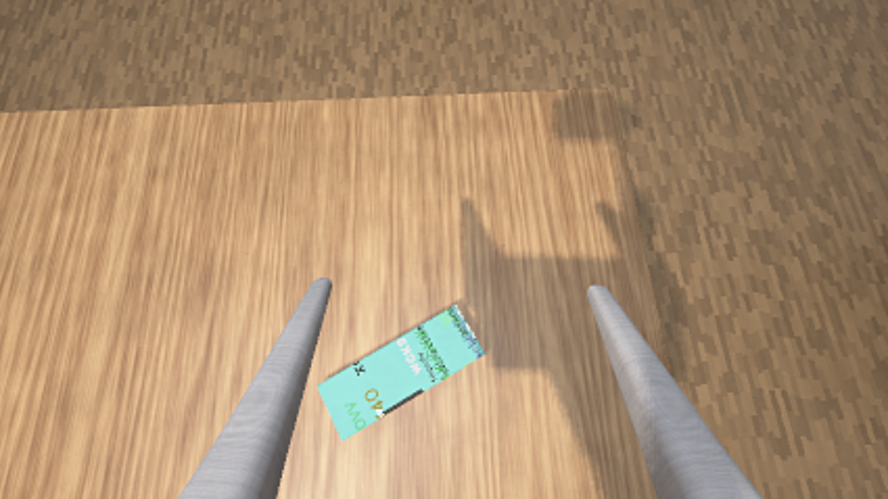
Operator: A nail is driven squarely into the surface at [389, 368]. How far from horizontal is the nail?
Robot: about 90 deg
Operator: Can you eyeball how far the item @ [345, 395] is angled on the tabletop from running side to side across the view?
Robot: about 31 deg
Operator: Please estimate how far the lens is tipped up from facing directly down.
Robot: about 17 deg
